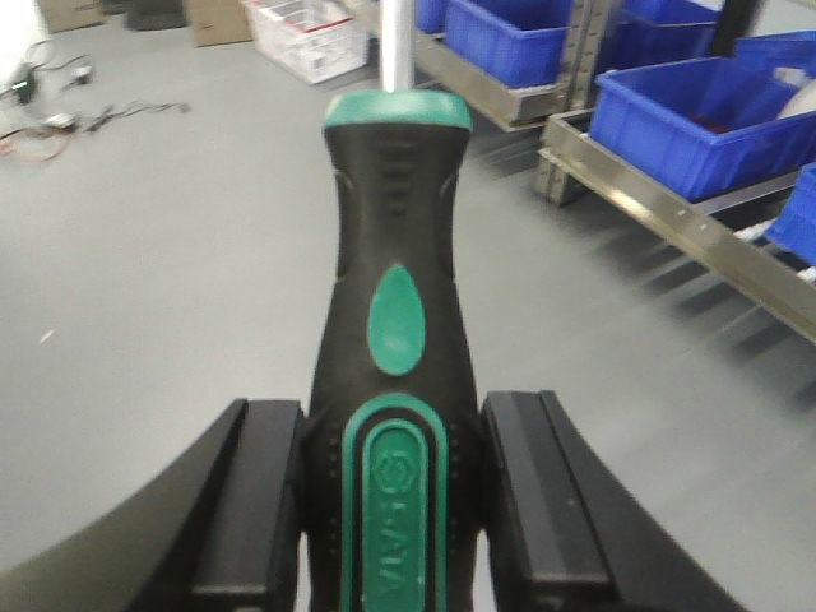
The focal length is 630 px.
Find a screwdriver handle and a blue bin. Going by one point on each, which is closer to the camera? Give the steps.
Screwdriver handle: at (392, 440), depth ~ 10.0 cm
Blue bin: at (511, 38), depth ~ 168.9 cm
Comparison: 10.0 < 168.9
Closer: screwdriver handle
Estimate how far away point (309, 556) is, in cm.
10.9
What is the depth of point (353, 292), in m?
0.109
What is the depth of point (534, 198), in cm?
199.7
